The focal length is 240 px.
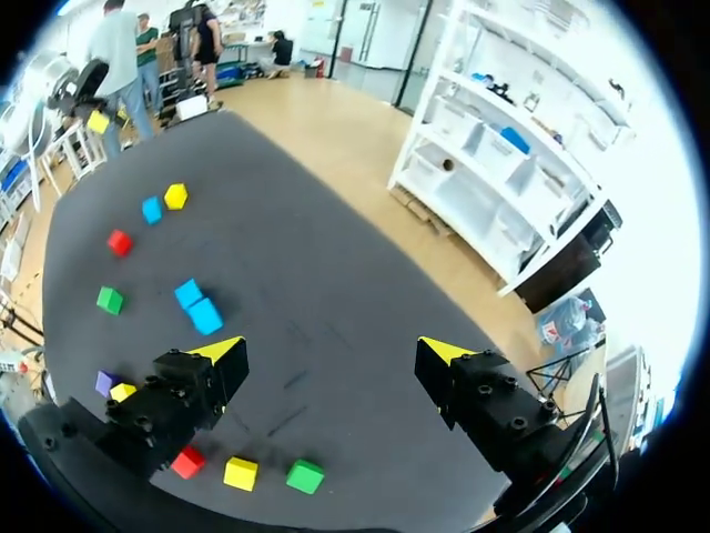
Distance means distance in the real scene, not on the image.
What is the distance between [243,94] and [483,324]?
11.736ft

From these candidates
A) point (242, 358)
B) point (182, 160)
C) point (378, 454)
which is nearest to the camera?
point (242, 358)

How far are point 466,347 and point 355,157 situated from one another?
1.805m

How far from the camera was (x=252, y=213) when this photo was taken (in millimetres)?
372

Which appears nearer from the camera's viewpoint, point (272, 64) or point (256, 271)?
point (256, 271)

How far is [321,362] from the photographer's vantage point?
0.871ft

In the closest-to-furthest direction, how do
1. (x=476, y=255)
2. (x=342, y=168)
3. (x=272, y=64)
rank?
(x=476, y=255)
(x=342, y=168)
(x=272, y=64)

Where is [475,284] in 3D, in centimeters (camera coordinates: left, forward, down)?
(-85.3, 130.0, 16.5)

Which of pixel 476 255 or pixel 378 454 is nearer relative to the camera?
pixel 378 454

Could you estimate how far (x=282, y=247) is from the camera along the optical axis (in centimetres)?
34.7

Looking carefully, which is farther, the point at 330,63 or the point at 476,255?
the point at 330,63

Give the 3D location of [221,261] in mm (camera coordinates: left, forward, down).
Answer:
(174, 314, 4)

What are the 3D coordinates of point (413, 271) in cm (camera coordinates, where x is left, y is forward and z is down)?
(-11.7, 36.3, 2.0)

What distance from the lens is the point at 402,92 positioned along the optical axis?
2625 mm

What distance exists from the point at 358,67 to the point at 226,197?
3780 millimetres

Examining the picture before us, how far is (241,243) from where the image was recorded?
13.28 inches

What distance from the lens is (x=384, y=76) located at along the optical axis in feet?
8.639

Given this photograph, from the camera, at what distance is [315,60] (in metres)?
2.978

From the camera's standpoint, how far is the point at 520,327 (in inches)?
46.02

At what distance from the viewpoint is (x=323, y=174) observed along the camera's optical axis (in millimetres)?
1614

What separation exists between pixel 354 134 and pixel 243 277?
2.151 m

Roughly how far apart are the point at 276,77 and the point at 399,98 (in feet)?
6.485

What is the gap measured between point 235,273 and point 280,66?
392.6 cm
